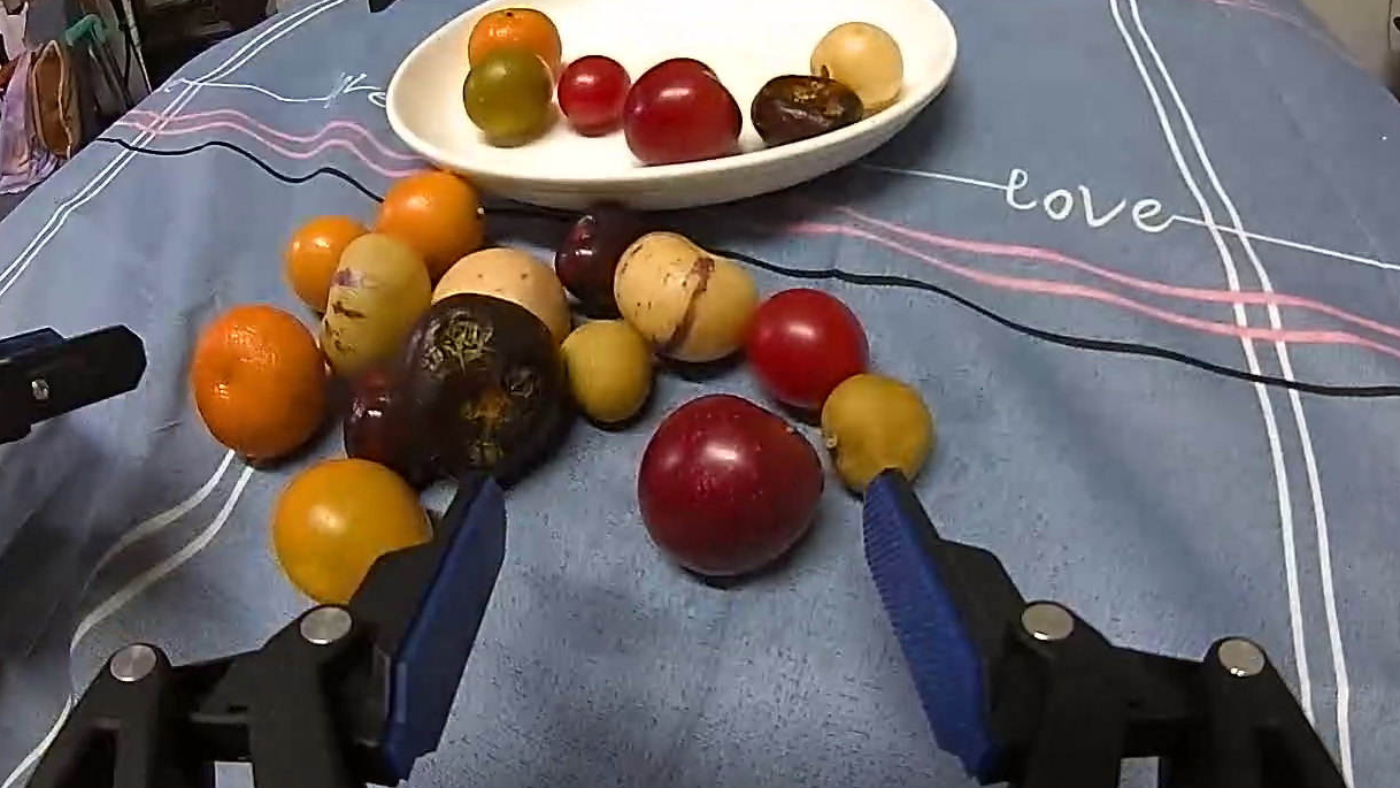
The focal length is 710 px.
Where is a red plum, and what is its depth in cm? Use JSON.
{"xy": [730, 486], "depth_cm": 13.9}
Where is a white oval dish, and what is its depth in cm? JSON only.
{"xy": [699, 2], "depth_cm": 37.5}
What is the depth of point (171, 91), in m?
0.41
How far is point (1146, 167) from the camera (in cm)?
24.0
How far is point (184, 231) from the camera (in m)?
0.28
